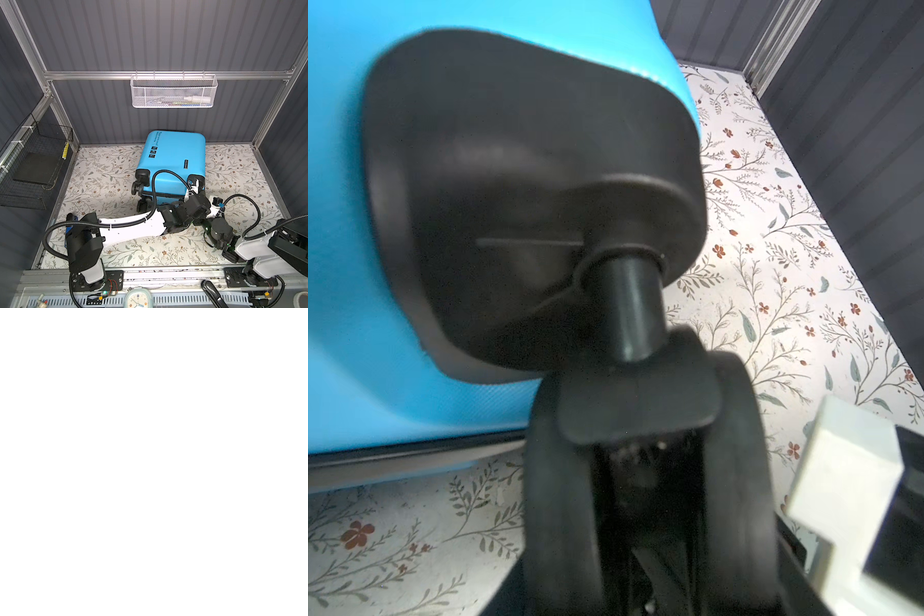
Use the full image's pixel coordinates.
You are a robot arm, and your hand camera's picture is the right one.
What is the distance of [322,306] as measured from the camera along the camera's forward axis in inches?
2.93

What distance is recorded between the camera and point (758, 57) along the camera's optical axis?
600 millimetres

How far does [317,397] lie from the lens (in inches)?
3.53

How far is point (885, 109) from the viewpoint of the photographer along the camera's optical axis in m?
0.437

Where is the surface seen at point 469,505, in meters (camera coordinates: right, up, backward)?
(-0.094, -0.121, -0.237)

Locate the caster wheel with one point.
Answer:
(638, 468)

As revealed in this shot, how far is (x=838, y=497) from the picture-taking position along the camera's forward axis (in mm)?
81

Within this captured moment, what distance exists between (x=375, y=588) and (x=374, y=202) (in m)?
0.244

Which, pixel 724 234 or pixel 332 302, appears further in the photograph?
pixel 724 234

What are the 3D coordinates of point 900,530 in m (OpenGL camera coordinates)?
(0.067, -0.049, -0.074)

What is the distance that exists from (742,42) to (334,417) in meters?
0.723

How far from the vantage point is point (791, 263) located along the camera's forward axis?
41.5 centimetres

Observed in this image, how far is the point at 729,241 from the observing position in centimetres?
40.2

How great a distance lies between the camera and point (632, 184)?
0.061 m

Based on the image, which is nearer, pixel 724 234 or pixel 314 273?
pixel 314 273

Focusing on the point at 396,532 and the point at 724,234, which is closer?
the point at 396,532

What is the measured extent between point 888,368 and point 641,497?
18.04 inches
